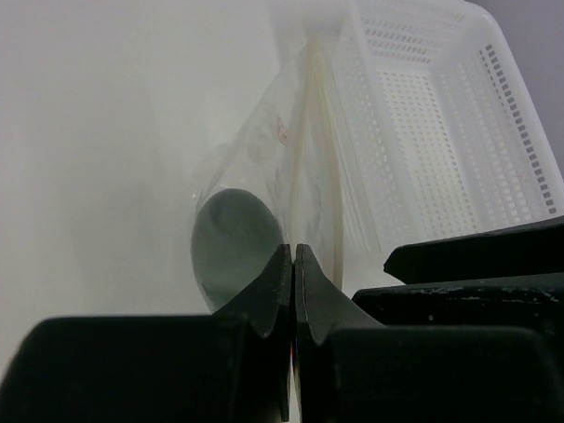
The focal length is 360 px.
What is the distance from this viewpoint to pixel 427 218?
471 millimetres

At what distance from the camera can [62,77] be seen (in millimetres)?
340

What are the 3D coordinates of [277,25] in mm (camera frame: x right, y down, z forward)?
(-5, -241, 467)

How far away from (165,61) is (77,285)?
242 mm

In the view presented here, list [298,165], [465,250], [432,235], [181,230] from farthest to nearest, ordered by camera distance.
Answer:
[432,235] → [298,165] → [181,230] → [465,250]

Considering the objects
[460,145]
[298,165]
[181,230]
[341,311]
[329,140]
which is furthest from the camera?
[460,145]

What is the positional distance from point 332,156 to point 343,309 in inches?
14.25

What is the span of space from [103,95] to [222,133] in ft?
0.390

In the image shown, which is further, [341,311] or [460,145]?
[460,145]

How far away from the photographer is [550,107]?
595mm

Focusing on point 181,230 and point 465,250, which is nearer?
point 465,250

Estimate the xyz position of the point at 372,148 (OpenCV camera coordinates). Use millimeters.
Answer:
(97, -67, 385)

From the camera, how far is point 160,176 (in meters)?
0.350

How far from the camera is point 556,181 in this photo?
435 mm

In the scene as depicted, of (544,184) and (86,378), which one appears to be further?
(544,184)

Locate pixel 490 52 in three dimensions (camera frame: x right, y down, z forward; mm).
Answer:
(292, -221, 492)

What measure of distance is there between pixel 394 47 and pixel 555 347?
49.9 centimetres

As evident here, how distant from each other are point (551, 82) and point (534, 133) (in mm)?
221

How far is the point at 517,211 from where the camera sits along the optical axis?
1.536 feet

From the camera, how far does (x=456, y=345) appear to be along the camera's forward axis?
32mm

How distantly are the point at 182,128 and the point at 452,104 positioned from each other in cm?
40.6

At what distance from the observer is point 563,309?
0.275 ft

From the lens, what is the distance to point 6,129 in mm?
310
